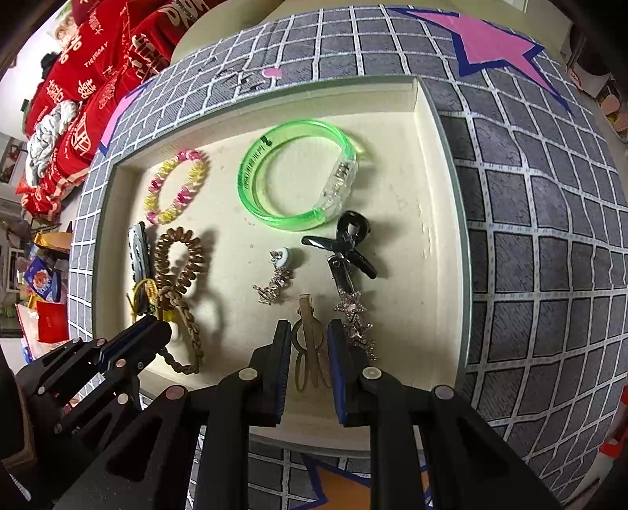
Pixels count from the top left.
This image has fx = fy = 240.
Tell me how far into the scene the spot at pixel (122, 328) sits, measured from the camera.

0.188 metres.

Measure the straight-line distance from the spot at pixel (423, 143) to the spot at pixel (122, 328).

0.307 metres.

Estimate the camera's range to the spot at pixel (423, 143).

0.128 metres.

